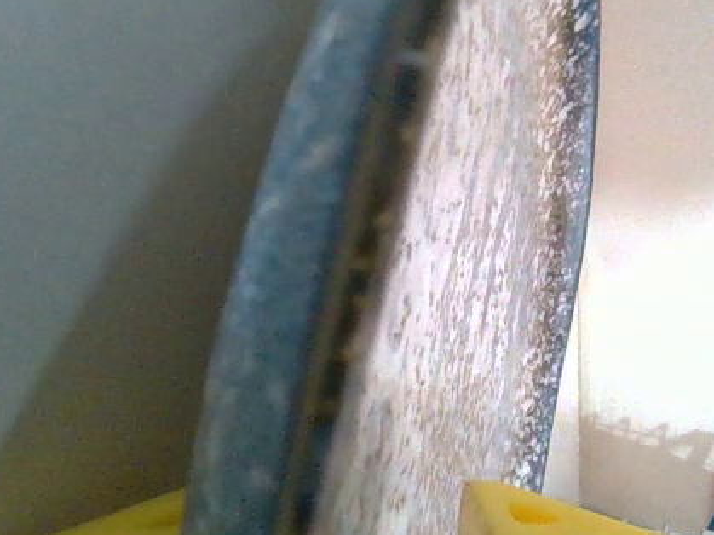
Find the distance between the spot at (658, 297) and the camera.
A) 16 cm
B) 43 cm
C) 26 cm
B
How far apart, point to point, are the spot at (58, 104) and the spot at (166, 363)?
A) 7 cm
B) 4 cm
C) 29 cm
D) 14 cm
B
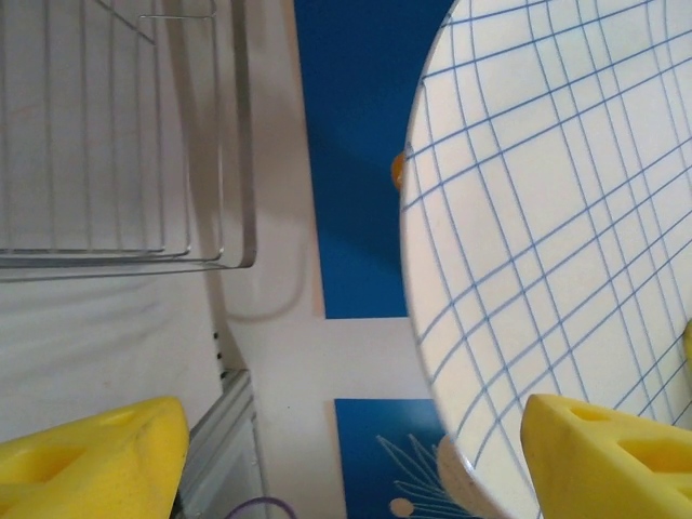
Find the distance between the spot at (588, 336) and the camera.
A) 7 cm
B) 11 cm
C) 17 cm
C
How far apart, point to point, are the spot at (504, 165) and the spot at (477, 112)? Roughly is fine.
2 cm
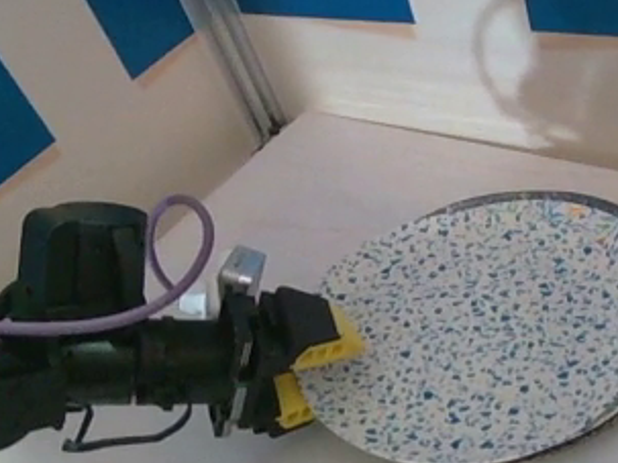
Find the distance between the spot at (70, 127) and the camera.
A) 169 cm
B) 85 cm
B
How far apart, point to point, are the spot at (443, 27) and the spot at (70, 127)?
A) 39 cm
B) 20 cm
A
